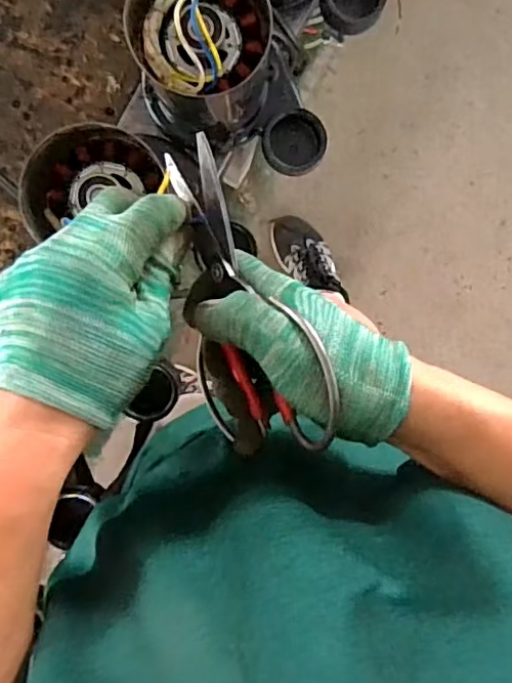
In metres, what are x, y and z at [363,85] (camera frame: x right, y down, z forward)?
(0.234, -0.563, 1.264)

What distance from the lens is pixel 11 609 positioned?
0.316 meters

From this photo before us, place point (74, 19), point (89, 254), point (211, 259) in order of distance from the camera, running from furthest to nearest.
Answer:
point (74, 19) > point (211, 259) > point (89, 254)

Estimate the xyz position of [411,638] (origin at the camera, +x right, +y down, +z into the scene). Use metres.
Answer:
(0.056, 0.106, 0.225)

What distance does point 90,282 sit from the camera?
0.301 meters

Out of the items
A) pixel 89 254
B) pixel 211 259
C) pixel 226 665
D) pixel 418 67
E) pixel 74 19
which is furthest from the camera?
pixel 418 67

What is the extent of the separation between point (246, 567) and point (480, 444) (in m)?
0.134

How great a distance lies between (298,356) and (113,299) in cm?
9.7

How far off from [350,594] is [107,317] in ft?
0.551

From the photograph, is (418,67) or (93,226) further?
(418,67)

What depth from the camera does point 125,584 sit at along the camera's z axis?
32.9 cm

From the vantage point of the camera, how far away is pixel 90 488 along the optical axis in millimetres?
568

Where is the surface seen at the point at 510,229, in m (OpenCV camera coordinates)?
(0.585, -0.259, 1.339)

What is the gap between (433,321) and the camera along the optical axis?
138.4 cm

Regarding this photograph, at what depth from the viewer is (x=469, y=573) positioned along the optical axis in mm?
246

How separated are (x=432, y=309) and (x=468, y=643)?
1.224 m

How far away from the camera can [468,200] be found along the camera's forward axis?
133.2 centimetres

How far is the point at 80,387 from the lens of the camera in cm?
30.7

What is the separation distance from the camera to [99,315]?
0.303 metres

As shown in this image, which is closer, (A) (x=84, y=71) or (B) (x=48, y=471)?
(B) (x=48, y=471)

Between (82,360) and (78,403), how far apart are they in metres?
0.022

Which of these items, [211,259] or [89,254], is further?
[211,259]
